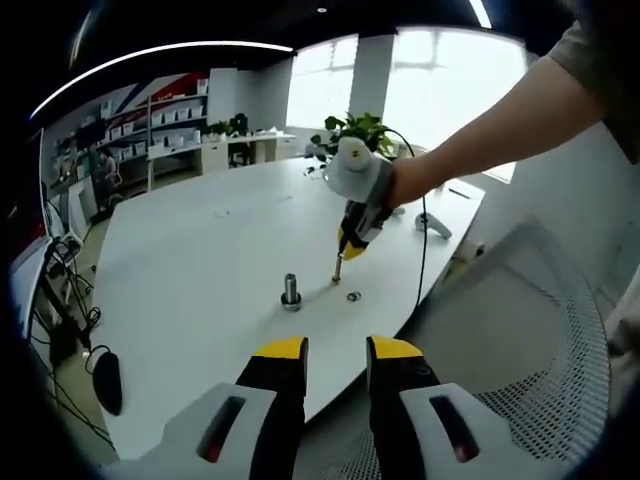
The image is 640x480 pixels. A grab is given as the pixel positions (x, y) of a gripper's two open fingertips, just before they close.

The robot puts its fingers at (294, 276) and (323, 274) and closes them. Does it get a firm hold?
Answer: No

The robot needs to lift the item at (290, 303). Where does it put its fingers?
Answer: [[280, 292], [301, 290]]

